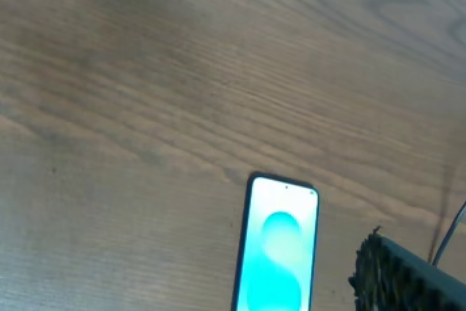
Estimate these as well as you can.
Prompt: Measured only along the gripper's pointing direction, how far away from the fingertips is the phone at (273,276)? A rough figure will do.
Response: Around 20cm forward.

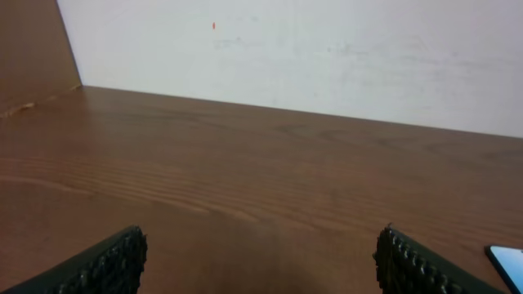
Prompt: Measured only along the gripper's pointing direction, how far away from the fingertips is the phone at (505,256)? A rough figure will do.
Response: Around 14cm forward.

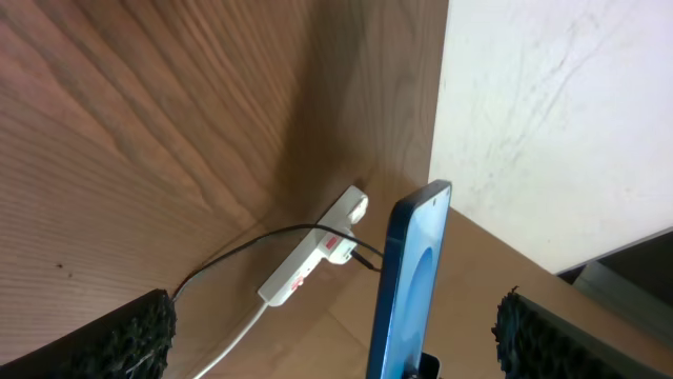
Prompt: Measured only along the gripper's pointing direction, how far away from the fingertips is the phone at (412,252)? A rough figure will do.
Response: Around 4cm forward.

